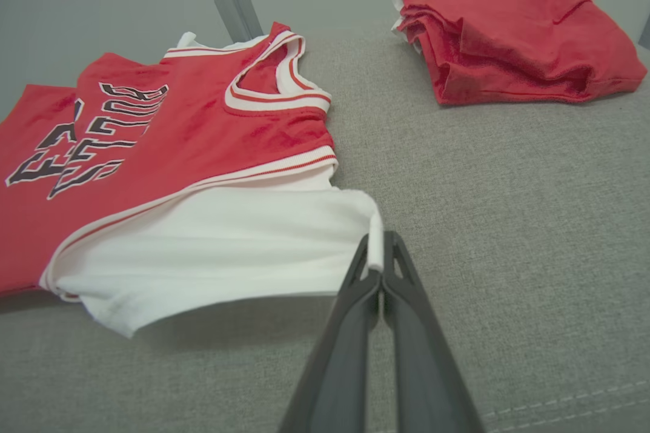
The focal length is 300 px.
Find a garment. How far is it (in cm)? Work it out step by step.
Location: (512, 50)
Opposite edges: (421, 52), (635, 52)
Apparent size = 635 - 421 = 214 px
Physical size: about 15.3 cm
Depth = focal length * physical size / apparent size = 300 * 15.3 / 214 = 21.4 cm
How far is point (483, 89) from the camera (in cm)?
20.6
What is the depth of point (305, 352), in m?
0.13
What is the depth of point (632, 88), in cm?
20.5
